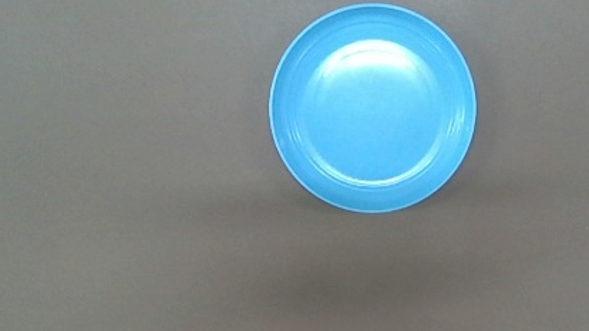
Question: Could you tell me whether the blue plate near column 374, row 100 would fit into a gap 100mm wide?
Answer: no

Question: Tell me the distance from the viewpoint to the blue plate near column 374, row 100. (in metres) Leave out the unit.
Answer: 0.538

